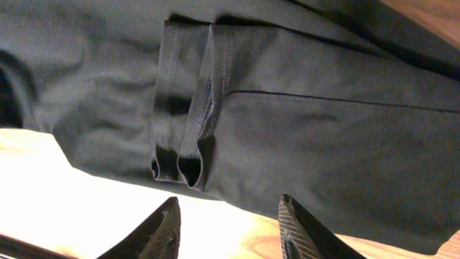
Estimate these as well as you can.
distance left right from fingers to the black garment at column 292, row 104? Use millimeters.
Right 49 millimeters
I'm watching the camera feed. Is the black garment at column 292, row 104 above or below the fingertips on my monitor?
Above
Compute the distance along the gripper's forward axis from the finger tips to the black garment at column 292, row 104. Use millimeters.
99 millimeters
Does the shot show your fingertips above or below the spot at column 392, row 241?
Above
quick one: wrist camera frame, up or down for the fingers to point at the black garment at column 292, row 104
Up
